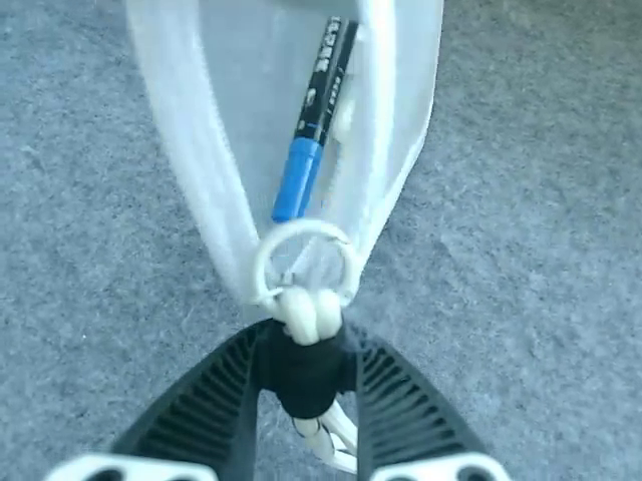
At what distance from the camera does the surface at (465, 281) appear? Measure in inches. 9.2 in
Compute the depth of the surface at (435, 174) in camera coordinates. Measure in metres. 0.265 m
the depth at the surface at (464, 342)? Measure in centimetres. 21.8 cm
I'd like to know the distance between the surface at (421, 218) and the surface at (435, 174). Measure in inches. 1.3 in
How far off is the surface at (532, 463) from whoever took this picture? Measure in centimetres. 19.4 cm
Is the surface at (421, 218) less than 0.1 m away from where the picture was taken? no
